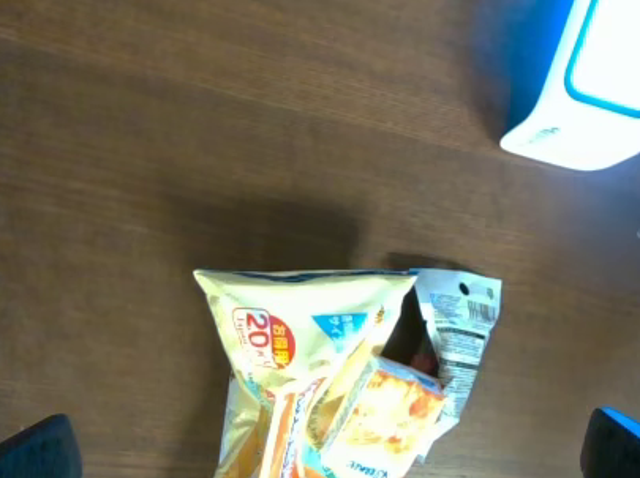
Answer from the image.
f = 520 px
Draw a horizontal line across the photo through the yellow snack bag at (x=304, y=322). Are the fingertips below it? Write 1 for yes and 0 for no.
1
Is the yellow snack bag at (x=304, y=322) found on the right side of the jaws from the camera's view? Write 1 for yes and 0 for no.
0
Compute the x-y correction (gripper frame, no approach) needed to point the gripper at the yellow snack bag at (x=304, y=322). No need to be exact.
Left: 2 centimeters, then down: 8 centimeters
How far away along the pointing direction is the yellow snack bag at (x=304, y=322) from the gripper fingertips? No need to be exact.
About 17 centimeters
